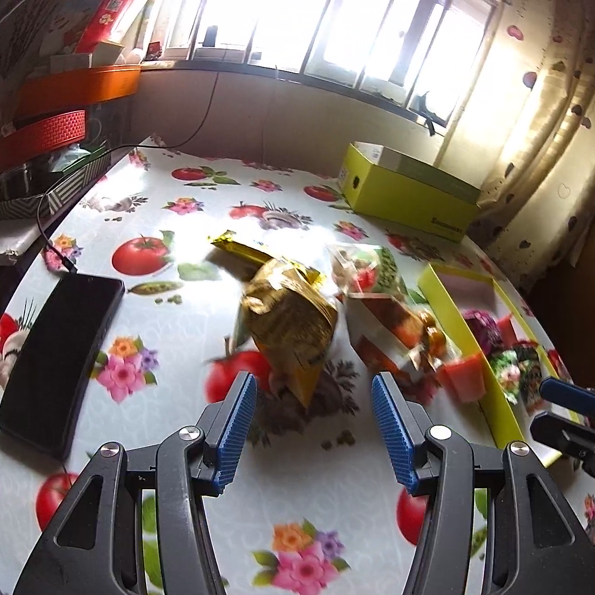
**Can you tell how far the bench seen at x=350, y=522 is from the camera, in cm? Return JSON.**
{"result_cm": 14.1}

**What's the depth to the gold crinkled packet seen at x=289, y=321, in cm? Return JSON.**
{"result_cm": 17.6}

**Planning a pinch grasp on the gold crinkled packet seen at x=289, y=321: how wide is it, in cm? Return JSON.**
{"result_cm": 7.4}

